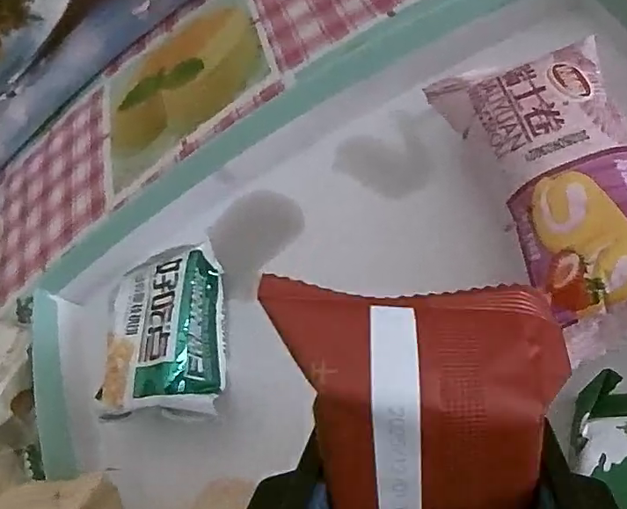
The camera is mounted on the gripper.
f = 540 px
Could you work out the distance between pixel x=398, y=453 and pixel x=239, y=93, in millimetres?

It's about 225 mm.

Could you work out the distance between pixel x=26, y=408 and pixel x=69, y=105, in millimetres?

It's about 225 mm.

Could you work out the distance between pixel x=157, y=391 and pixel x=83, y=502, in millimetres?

It's about 51 mm.

